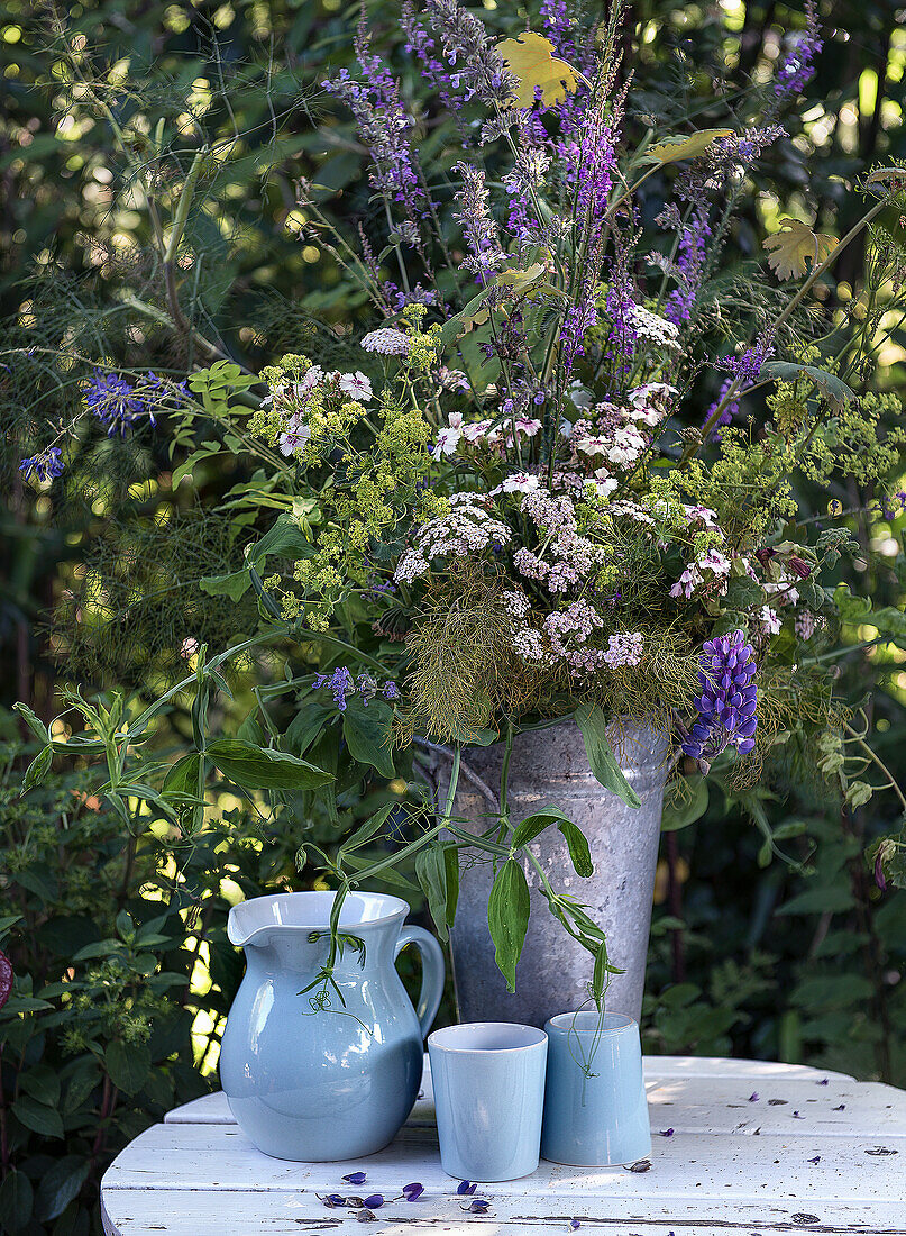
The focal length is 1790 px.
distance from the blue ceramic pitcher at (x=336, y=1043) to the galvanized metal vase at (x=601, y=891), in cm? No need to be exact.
21 cm
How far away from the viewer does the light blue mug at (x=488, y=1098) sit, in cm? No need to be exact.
112 cm
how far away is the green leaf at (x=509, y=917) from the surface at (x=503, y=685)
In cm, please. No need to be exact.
15 cm
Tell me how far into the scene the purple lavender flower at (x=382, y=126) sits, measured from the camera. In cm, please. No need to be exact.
124 cm
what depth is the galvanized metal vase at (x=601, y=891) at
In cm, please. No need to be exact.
122 cm
